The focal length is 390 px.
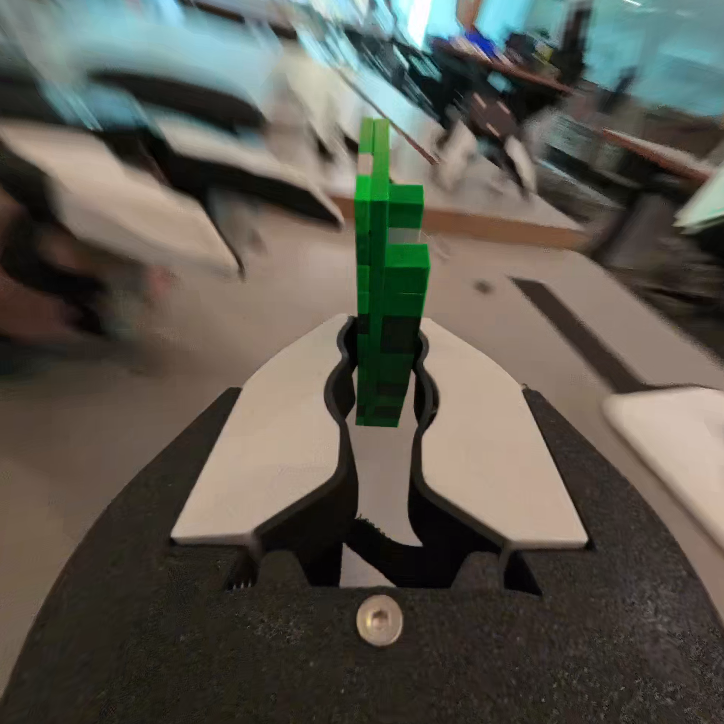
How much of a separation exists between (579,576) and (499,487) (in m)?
0.017

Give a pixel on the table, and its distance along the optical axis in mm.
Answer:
(44,465), 185 mm

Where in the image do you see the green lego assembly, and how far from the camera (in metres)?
(386, 289), 0.090 metres

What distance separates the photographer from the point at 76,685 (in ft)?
0.164

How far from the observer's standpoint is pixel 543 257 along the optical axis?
1.667 feet

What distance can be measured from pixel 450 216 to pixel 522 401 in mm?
441

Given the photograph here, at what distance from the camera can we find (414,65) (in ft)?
13.012

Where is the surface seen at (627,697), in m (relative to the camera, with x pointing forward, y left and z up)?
(0.043, -0.030, -0.037)

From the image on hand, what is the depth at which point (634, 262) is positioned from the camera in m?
2.690

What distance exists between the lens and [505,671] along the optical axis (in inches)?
1.79

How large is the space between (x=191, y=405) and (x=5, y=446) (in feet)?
0.251

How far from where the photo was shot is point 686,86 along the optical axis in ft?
10.909

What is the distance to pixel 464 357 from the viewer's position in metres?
0.103

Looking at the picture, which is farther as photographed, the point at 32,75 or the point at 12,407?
the point at 12,407

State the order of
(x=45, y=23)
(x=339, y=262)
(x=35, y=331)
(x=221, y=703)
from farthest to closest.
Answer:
(x=339, y=262) → (x=35, y=331) → (x=45, y=23) → (x=221, y=703)

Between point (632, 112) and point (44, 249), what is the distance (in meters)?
5.332

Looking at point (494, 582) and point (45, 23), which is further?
point (45, 23)

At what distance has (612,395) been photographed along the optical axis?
1.024ft

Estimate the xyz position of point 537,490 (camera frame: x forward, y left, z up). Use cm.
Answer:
(6.9, -3.2, -2.3)
